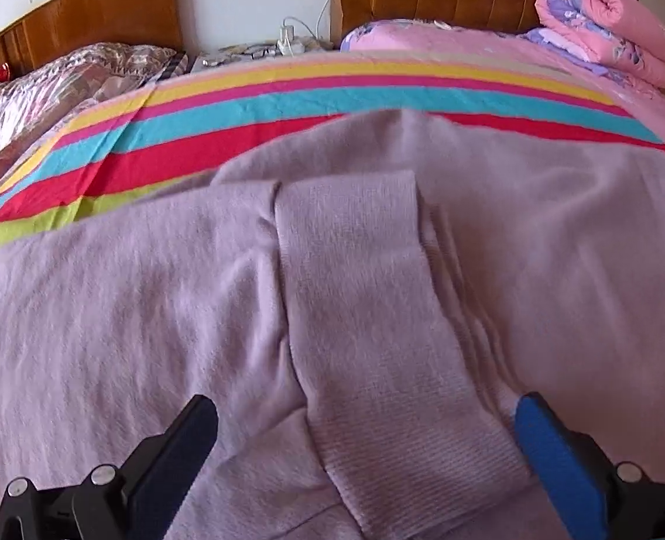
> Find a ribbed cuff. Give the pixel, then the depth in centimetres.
x=386, y=322, 12.2 cm
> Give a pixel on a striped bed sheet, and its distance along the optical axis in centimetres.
x=310, y=93, 32.9 cm
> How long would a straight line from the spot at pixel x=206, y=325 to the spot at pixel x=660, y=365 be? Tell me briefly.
roughly 21.9 cm
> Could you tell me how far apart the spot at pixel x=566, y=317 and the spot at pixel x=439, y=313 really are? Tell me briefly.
Roughly 7.9 cm in a straight line.
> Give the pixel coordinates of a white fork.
There isn't a white fork in this view.
